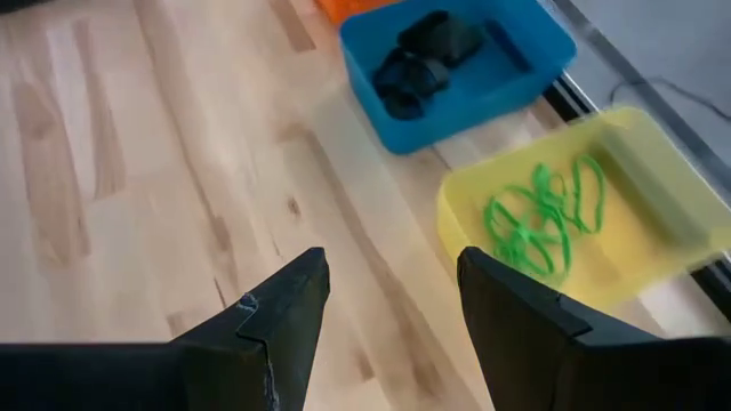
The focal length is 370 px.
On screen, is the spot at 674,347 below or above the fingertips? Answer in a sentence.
In the image, the spot at 674,347 is below the fingertips.
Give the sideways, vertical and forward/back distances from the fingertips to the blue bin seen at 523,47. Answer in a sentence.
I'd say 5.9 inches to the right, 2.8 inches up and 12.0 inches forward.
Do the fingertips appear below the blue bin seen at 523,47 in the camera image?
Yes.
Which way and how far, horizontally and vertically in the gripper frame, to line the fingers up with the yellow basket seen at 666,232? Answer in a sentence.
The alignment correction needed for the yellow basket seen at 666,232 in the tool frame is 9.4 inches to the right and 2.9 inches down.
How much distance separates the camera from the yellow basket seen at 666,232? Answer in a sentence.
It's 12.0 inches away.
